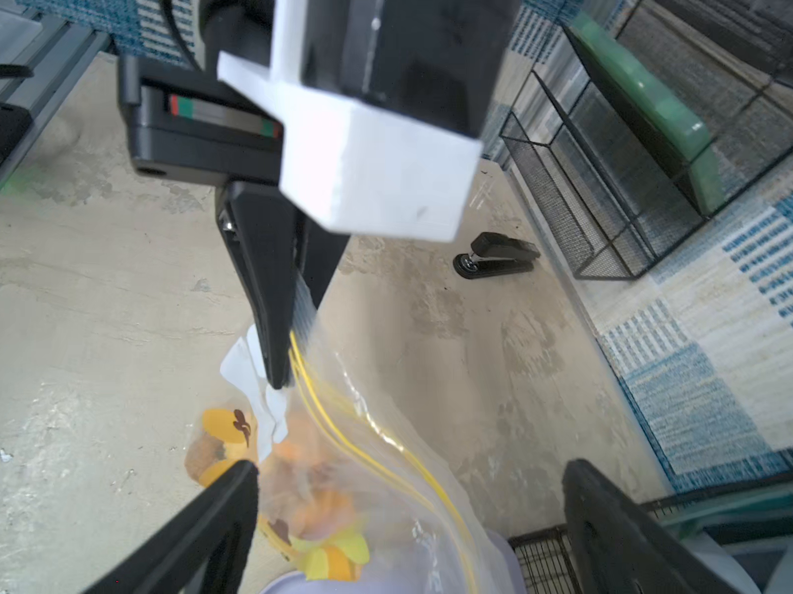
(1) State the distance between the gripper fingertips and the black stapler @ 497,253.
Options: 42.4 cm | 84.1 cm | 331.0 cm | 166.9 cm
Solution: 42.4 cm
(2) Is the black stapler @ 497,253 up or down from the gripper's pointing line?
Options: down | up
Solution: down
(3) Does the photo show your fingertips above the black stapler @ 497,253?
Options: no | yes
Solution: no
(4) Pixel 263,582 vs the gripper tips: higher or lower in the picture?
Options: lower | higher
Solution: lower
